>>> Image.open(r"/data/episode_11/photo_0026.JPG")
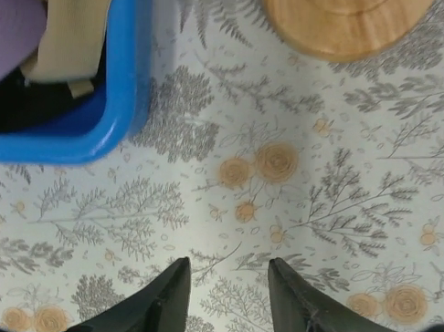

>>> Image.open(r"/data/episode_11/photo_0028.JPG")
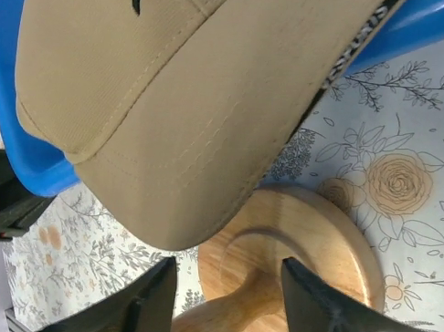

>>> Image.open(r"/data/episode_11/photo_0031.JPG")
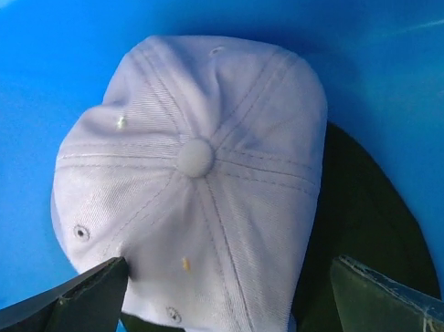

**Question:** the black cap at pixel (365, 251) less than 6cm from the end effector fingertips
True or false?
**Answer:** false

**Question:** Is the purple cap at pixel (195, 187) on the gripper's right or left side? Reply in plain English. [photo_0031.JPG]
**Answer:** Should be left.

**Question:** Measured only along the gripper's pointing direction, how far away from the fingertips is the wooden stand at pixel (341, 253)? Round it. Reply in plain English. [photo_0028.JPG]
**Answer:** 5cm more.

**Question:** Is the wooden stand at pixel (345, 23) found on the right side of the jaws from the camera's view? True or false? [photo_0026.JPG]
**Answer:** true

